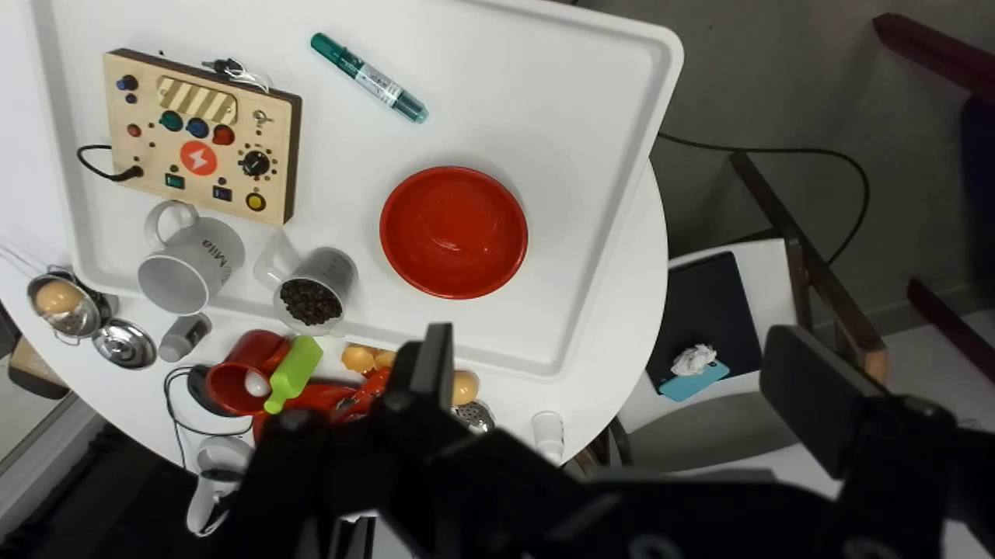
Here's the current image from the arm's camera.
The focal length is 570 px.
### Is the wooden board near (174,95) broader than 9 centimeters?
yes

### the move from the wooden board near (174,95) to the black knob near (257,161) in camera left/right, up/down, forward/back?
7.3 centimeters to the right; 6.2 centimeters down; 2.9 centimeters forward

